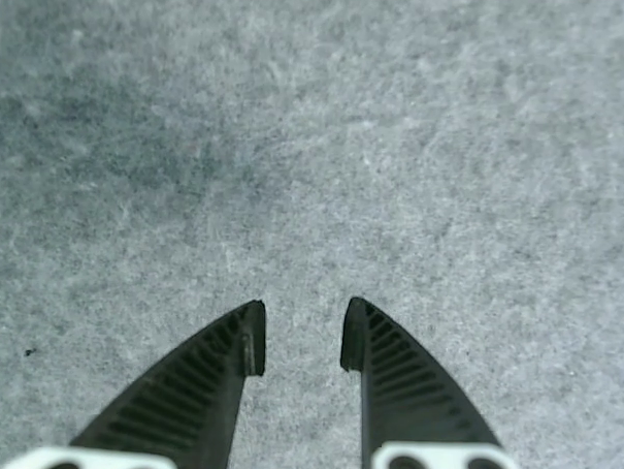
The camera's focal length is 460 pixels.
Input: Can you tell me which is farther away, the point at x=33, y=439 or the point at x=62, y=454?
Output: point at x=33, y=439
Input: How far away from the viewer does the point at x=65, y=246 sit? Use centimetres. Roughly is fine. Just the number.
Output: 18
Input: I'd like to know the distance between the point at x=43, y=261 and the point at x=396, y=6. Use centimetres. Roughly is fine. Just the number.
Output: 16
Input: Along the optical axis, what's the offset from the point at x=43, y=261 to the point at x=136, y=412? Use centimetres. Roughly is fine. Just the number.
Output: -9
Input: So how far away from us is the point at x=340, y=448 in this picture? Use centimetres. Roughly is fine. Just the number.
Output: 19
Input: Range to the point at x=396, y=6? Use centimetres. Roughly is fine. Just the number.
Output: 16
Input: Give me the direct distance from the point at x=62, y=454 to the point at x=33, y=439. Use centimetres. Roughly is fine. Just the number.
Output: 15
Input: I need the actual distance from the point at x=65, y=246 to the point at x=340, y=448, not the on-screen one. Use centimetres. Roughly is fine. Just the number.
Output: 13
